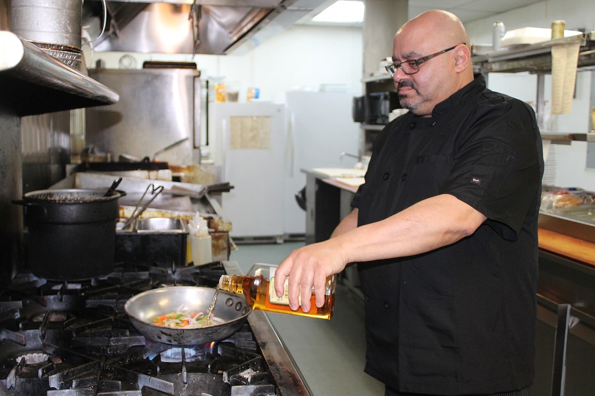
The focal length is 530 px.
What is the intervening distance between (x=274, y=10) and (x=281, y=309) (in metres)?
1.92

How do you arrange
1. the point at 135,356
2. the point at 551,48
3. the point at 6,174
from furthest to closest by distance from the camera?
the point at 551,48 → the point at 6,174 → the point at 135,356

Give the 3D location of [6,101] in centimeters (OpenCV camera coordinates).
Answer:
(-91, -30, 166)

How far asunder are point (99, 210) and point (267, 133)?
5092mm

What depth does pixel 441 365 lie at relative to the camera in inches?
61.3

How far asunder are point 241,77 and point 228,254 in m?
5.97

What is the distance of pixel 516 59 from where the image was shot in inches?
132

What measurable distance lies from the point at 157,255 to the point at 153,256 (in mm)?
18

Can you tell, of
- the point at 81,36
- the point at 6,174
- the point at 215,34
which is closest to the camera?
the point at 81,36

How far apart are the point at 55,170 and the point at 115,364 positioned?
2.41 metres

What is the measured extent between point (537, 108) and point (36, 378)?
3.34 metres

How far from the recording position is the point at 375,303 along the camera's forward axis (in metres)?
1.74

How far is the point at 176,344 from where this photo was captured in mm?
1263

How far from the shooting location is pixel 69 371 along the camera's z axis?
3.72 feet

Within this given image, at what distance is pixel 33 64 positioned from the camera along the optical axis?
0.82m

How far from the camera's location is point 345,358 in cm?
352

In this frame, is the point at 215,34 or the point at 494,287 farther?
the point at 215,34

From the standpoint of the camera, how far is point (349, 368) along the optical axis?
3359 mm

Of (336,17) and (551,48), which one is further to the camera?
(336,17)

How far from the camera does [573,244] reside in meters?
2.63

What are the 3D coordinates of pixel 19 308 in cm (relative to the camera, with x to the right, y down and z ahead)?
(-81, 32, 155)

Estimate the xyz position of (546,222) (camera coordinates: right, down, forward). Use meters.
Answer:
(1.41, 0.14, 3.01)

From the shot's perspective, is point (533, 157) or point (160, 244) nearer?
point (533, 157)
